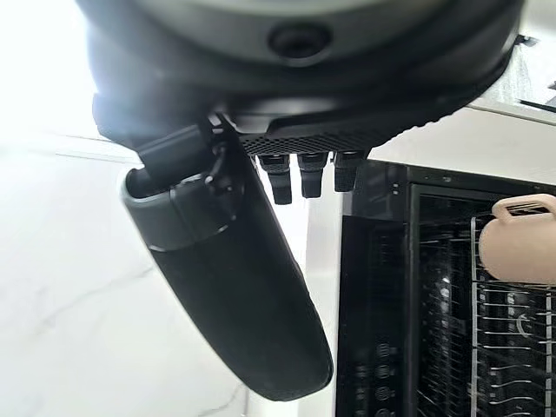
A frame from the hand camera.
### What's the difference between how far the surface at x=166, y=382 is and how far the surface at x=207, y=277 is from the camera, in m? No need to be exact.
0.40 m.

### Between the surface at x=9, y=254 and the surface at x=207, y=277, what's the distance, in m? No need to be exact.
0.58 m.

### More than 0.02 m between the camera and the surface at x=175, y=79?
Yes.

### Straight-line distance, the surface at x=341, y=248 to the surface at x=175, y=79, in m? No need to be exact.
0.28 m.

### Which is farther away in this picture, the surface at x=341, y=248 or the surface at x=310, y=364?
The surface at x=341, y=248.

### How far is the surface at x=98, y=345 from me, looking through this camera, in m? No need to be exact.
0.45 m.

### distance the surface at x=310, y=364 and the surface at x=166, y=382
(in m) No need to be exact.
0.49 m.

